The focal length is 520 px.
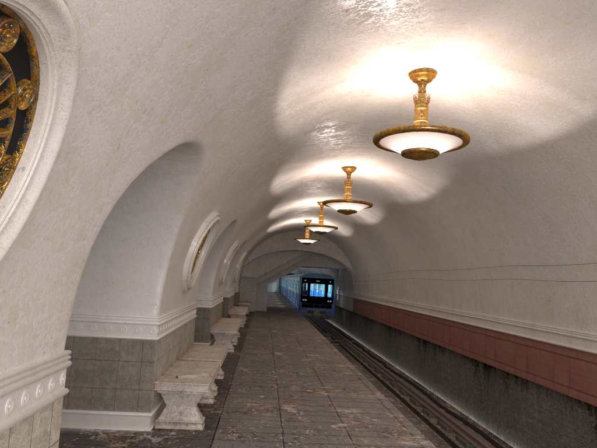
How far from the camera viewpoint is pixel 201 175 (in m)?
5.30

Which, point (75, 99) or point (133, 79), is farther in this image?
point (133, 79)

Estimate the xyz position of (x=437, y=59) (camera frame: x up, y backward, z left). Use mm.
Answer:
(1661, -5213, -1402)

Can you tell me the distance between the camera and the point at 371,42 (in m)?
4.68

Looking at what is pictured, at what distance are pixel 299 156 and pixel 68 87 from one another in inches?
265

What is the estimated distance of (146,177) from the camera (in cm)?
524

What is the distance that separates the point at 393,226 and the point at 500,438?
6228 mm

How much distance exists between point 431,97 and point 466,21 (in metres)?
1.83

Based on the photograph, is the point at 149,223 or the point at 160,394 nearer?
the point at 149,223

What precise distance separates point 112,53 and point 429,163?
7.17m

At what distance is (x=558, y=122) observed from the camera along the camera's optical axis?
5670 millimetres

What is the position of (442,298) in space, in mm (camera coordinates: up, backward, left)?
(-1846, -12741, -3541)

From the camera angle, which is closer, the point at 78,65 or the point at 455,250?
the point at 78,65

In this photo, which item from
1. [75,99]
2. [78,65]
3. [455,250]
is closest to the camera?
[78,65]

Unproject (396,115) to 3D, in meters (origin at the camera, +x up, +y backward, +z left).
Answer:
(1.47, -7.03, -1.34)

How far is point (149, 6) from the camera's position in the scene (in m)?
2.30

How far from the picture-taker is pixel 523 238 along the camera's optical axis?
8212 mm

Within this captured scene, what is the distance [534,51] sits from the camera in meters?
4.74

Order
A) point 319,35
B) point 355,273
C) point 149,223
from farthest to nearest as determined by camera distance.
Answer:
point 355,273 > point 149,223 > point 319,35

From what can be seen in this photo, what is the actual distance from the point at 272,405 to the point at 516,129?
15.6 feet

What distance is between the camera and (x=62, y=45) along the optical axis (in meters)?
1.79

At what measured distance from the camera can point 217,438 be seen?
551 centimetres

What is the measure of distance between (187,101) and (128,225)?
256 cm
